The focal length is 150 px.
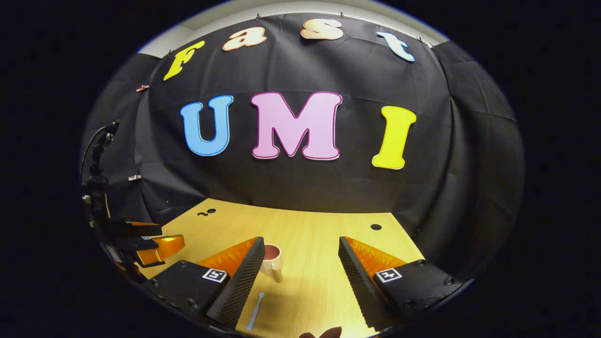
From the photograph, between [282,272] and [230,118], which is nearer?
[282,272]

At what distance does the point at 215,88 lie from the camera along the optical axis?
48.7 centimetres

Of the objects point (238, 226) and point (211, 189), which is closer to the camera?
point (238, 226)

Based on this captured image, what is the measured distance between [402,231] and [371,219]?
166mm

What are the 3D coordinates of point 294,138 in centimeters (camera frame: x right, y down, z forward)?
(-2.5, -15.3, 57.3)

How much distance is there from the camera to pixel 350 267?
9.4 cm

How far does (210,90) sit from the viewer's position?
49.2 cm

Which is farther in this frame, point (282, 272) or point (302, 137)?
point (302, 137)

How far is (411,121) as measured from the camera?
18.24 inches

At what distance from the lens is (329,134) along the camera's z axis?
1.809ft

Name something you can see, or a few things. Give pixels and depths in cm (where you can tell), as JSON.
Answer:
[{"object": "desktop", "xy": [319, 234], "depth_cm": 53.6}, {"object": "pale toothbrush", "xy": [256, 310]}, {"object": "cup", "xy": [272, 259]}]

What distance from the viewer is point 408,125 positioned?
47.3 centimetres

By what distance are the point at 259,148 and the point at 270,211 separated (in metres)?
0.35

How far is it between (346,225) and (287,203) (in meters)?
0.30

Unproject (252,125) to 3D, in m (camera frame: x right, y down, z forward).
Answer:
(-0.193, -0.218, 0.564)

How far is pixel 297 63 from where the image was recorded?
443 mm

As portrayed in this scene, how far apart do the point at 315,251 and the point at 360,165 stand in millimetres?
412

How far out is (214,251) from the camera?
39.7 centimetres
